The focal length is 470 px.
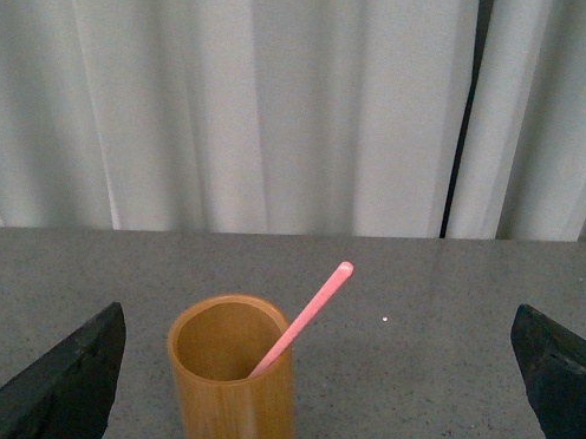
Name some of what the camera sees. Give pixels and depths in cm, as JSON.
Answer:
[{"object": "holder", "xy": [233, 394], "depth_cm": 27.7}]

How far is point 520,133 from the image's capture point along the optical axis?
1.945 feet

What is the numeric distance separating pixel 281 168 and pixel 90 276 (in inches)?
10.79

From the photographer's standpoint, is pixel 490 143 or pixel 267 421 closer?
pixel 267 421

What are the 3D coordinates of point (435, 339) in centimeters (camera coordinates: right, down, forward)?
(14.4, 12.2, 48.5)

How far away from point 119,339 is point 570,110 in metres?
0.615

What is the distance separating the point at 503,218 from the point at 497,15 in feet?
0.934

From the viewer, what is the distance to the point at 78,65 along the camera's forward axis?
1.830 feet

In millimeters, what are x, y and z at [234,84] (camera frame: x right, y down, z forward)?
(-68, -157, 541)

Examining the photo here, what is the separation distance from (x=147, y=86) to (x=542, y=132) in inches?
19.34

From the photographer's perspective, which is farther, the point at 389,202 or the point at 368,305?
the point at 389,202

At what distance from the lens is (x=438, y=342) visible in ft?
1.576

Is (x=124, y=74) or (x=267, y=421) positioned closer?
(x=267, y=421)

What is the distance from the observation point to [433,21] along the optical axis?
1.652 feet

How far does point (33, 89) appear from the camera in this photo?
22.88 inches

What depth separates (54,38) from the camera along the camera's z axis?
0.551 metres

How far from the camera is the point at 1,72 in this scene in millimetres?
551

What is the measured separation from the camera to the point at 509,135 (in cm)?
57.2
